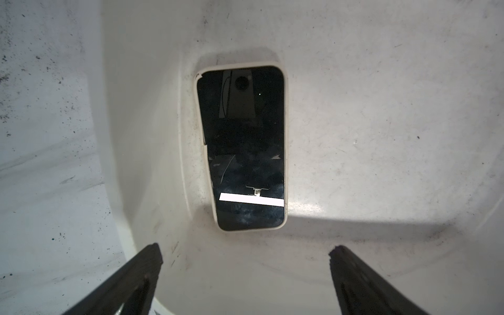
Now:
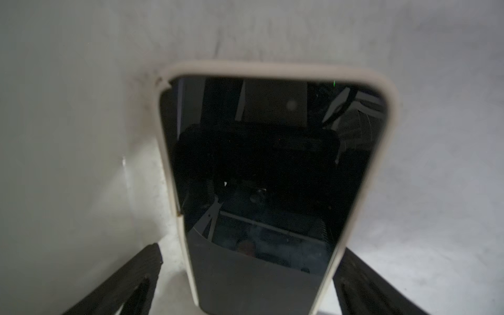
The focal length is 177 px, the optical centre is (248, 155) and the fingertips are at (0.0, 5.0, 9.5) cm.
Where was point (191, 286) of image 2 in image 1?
[212, 203]
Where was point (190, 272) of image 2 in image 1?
[211, 190]
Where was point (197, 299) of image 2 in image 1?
[216, 215]
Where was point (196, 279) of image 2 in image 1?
[214, 196]
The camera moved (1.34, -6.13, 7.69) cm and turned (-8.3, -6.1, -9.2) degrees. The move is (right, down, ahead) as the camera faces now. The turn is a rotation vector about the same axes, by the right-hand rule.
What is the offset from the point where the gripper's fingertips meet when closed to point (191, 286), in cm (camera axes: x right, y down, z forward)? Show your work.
Match in image 1: (212, 203)
Lens distortion: small
Without the rotation = (212, 203) rotated by (8.3, 6.1, 9.2) degrees = (227, 171)
Shift in y = 171 - 286 = -115 px
Pixels from centre = 171 - 155 = 16 px
Depth = (focal length × move down - pixels from centre × move ahead) / shift = (177 × (-6.13) - 16 × 7.69) / (-115) = (-1085.01 - 123.04) / (-115) = -1208.05 / (-115) = 10.5 cm
Right of the camera ≈ -3.3 cm
Down from the camera ≈ 7.3 cm
Offset = (right, down, depth) - fingertips = (-3.3, 7.3, 10.5) - (0.0, 5.0, 9.5) = (-3.3, 2.3, 1.0) cm
Would the fingertips close on that exact spot? no
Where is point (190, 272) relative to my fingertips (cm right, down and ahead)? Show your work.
Match in image 1: (211, 190)
Lens distortion: small
Without the rotation = (211, 190) rotated by (8.3, 6.1, 9.2) degrees = (228, 159)
Shift in y = 159 - 272 = -113 px
Pixels from centre = 159 - 155 = 4 px
Depth = (focal length × move down - pixels from centre × move ahead) / shift = (177 × (-6.13) - 4 × 7.69) / (-113) = (-1085.01 - 30.76) / (-113) = -1115.77 / (-113) = 9.9 cm
Right of the camera ≈ -3.2 cm
Down from the camera ≈ 6.2 cm
Offset = (right, down, depth) - fingertips = (-3.2, 6.2, 9.9) - (0.0, 5.0, 9.5) = (-3.2, 1.2, 0.4) cm
Would the fingertips close on that exact spot? maybe
